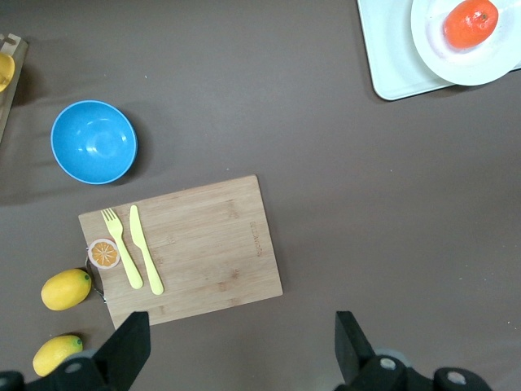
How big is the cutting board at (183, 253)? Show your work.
Physical span ≈ 32.1 cm
Opposite edges: (100, 272), (269, 234)
Span in the image = √((269 - 100)² + (272 - 234)²) = 173 px
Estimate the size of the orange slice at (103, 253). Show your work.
Physical span ≈ 5.6 cm
Opposite edges: (88, 253), (119, 253)
Span in the image = 119 - 88 = 31 px
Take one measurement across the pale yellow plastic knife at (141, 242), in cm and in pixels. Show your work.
Physical span ≈ 16.7 cm
Opposite edges: (130, 209), (158, 294)
Span in the image = √((158 - 130)² + (294 - 209)²) = 89 px
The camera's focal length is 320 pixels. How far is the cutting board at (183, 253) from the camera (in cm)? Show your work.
Depth = focal length · physical span / span in the image = 320 · 32.1 / 173 = 59.4 cm
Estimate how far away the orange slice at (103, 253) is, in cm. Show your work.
Depth = focal length · physical span / span in the image = 320 · 5.6 / 31 = 57.8 cm
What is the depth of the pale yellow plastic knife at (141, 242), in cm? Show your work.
Depth = focal length · physical span / span in the image = 320 · 16.7 / 89 = 60.0 cm
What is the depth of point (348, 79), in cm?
57.0
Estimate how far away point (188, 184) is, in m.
0.579
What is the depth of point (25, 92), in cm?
54.1
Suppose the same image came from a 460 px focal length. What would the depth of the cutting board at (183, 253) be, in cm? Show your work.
Depth = focal length · physical span / span in the image = 460 · 32.1 / 173 = 85.4 cm
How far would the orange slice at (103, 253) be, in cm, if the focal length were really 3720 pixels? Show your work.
Depth = focal length · physical span / span in the image = 3720 · 5.6 / 31 = 672.0 cm
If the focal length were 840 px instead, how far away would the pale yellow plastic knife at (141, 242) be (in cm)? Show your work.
Depth = focal length · physical span / span in the image = 840 · 16.7 / 89 = 157.6 cm
